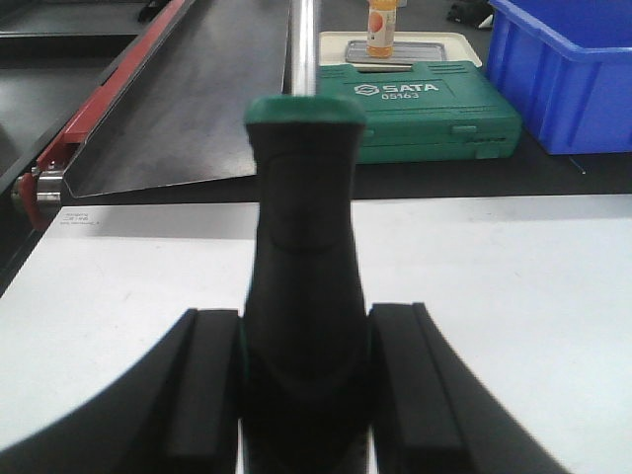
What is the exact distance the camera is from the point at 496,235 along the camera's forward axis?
685mm

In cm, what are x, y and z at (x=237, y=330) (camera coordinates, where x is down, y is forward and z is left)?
(2.3, 10.0, 1.4)

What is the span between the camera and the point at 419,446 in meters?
0.068

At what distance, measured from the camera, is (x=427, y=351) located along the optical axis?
0.298ft

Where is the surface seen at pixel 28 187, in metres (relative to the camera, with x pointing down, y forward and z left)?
(-0.044, 0.759, 0.428)

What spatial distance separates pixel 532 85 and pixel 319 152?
0.836 metres

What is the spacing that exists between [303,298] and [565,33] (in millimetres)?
1090

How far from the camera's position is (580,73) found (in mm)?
697

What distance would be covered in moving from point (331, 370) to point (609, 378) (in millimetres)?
520

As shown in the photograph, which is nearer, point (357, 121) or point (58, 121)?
point (357, 121)

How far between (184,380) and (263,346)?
1.6 cm

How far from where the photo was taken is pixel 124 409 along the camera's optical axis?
0.075 m

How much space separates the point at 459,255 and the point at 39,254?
56.3cm

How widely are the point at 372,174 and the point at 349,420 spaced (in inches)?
27.02

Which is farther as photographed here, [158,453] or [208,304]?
[208,304]

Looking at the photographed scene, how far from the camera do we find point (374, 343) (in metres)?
0.097

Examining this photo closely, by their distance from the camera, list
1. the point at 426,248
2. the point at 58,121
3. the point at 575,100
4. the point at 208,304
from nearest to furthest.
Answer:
the point at 208,304 → the point at 426,248 → the point at 575,100 → the point at 58,121

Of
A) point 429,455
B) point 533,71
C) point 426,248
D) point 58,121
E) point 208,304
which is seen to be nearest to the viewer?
point 429,455

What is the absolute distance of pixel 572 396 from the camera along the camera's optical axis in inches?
18.96

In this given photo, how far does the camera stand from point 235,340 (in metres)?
0.097

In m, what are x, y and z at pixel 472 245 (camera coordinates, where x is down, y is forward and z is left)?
(0.041, 0.670, -0.228)

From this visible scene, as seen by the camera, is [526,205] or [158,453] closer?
[158,453]

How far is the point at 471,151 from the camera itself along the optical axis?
763 millimetres
